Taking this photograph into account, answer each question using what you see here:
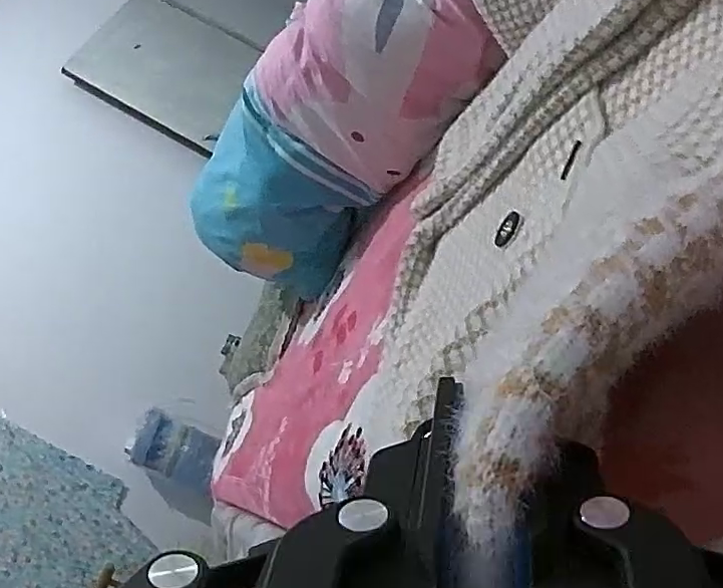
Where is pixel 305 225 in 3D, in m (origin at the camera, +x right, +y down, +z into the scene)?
(-0.102, -0.121, 1.103)

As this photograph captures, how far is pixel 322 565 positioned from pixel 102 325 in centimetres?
271.9

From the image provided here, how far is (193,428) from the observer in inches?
94.15

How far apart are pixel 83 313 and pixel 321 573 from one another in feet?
8.980

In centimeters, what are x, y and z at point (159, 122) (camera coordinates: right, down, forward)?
(-104.2, -83.1, 293.7)

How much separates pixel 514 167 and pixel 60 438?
240.9 centimetres

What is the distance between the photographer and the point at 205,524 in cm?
239.2

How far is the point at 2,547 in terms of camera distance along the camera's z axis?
2.032 m

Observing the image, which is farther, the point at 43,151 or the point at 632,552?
the point at 43,151

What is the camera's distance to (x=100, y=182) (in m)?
2.757

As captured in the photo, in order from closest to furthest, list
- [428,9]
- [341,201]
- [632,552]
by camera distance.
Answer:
[632,552], [428,9], [341,201]

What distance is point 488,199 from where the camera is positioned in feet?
1.601

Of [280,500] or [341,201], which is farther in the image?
[341,201]

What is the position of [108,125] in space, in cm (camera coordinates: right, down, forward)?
(-129.9, -80.3, 285.9)

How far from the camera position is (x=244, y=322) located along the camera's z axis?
2.803 m

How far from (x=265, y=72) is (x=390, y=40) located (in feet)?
0.974

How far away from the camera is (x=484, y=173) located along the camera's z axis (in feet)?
1.575

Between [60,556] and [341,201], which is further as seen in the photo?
[60,556]

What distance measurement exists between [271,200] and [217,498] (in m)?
0.669

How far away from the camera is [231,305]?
2.809 m

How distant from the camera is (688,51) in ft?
0.964

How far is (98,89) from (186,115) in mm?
494

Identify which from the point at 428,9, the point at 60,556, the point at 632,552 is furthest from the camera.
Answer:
the point at 60,556
